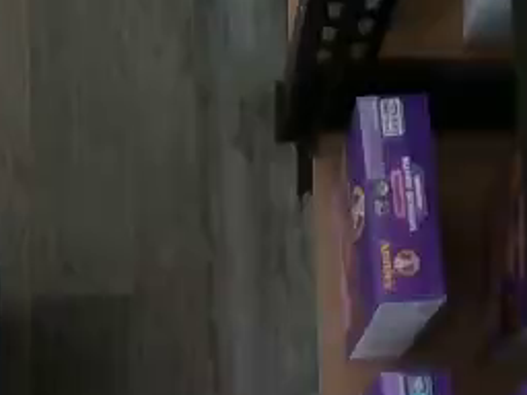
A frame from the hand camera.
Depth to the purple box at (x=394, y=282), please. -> ~77.5 centimeters
